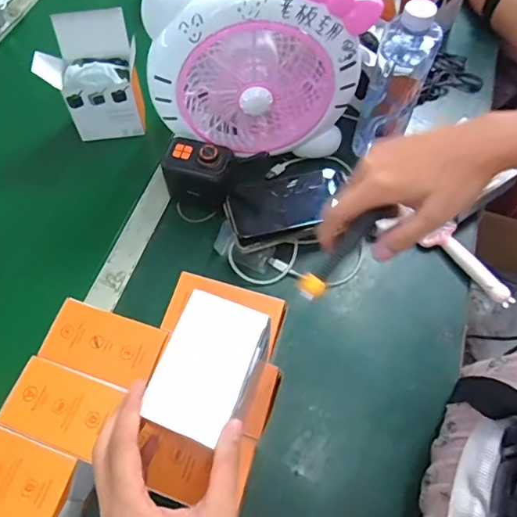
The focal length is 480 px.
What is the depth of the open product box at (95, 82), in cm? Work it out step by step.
Opposite edges: (87, 10), (87, 142)
Physical size ≈ 19.1 cm
Apparent size = 142 - 10 = 132 px
Distance from the camera = focal length × physical size / apparent size = 480 × 19.1 / 132 = 69.5 cm
